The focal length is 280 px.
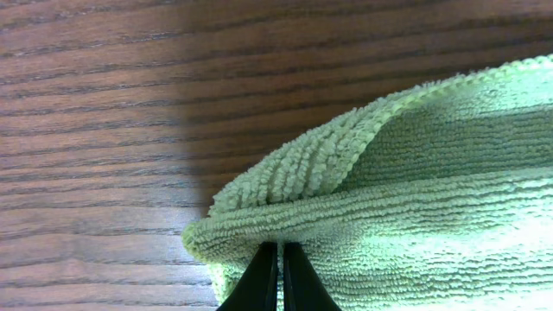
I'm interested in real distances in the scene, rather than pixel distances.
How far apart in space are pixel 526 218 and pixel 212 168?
90mm

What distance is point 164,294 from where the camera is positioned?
105mm

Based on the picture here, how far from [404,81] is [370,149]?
2.1 centimetres

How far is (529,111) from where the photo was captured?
7.5 cm

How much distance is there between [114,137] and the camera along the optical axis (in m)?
0.085

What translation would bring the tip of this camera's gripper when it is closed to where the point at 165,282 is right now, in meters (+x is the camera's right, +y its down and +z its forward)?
(-0.041, 0.013, 0.008)

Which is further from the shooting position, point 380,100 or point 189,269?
point 189,269

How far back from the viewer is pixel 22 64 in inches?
3.12

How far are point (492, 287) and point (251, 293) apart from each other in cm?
7.6

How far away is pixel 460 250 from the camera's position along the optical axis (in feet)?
0.272

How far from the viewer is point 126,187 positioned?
0.091 metres

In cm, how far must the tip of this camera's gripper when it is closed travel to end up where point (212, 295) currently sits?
3.2

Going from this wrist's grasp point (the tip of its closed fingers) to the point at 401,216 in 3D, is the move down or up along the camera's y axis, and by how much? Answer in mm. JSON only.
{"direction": "up", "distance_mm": 17}

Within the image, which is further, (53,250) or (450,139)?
(53,250)

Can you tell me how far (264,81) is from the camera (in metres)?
0.078

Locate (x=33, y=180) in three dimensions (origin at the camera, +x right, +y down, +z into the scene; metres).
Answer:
(-0.081, 0.008, 0.091)

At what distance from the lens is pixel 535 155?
0.249ft

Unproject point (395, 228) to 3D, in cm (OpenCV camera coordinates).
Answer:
(3.2, 2.0, 7.7)

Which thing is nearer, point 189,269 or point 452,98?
point 452,98

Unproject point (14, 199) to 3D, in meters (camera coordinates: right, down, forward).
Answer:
(-0.090, 0.014, 0.094)

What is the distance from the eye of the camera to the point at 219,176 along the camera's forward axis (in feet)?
0.290

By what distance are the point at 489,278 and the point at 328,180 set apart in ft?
0.199

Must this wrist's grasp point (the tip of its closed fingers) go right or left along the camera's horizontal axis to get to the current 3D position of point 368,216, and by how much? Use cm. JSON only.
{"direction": "right", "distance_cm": 2.5}

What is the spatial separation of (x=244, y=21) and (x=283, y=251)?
66 millimetres
